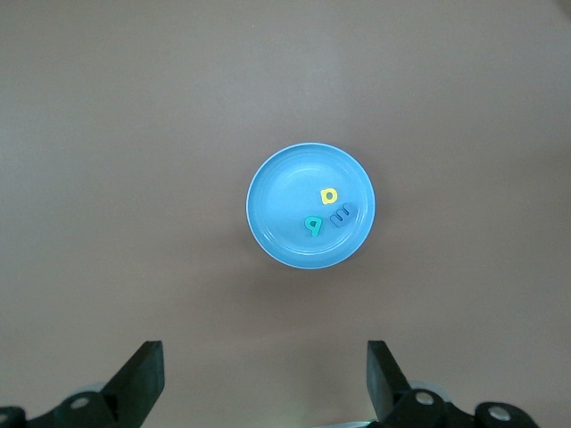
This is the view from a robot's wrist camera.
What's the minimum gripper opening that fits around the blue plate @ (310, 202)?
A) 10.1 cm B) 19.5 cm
B
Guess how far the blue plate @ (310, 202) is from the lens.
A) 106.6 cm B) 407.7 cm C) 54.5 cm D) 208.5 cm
C
